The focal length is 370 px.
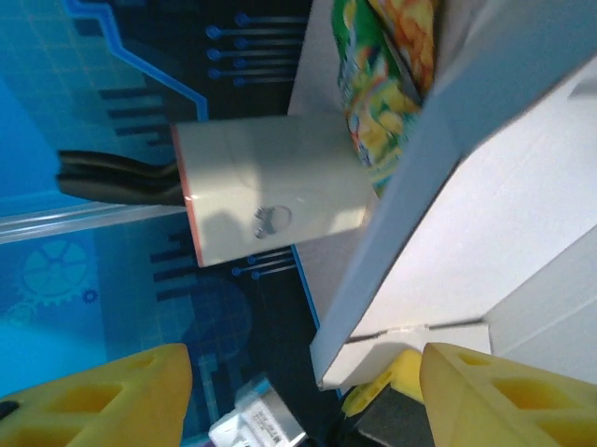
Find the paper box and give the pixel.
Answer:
(466, 214)

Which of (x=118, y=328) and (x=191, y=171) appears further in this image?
(x=118, y=328)

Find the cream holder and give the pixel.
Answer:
[270,191]

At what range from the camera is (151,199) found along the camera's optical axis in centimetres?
39.0

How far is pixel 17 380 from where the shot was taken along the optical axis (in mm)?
644

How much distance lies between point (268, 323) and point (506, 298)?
579 millimetres

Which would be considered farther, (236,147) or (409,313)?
(236,147)

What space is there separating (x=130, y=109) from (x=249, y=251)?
34.8cm

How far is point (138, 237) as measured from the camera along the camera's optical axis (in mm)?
793

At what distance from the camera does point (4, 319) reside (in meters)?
0.679

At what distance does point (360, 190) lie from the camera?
0.409 m

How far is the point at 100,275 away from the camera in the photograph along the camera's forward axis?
74.6cm

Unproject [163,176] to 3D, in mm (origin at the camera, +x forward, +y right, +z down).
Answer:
(399, -149, -56)

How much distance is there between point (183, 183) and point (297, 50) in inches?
13.34

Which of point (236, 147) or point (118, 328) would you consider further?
point (118, 328)

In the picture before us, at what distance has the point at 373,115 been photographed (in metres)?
0.305

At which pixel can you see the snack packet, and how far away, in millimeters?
(378,102), 295 millimeters

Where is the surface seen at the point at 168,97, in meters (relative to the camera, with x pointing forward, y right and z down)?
(0.581, -0.210, -0.208)

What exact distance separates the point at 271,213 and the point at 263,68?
30.8 centimetres

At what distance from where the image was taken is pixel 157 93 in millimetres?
569
